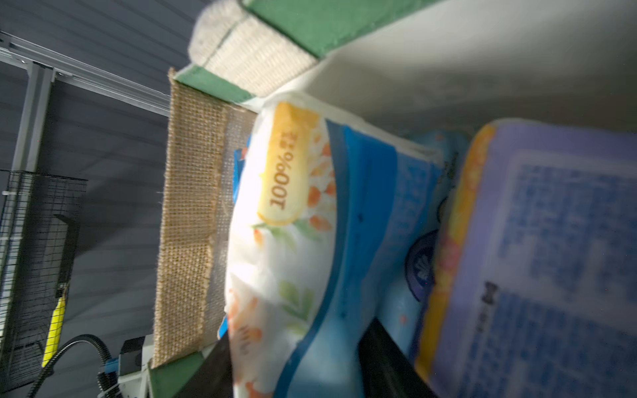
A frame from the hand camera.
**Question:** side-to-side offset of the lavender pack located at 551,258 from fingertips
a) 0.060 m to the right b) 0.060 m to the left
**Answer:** a

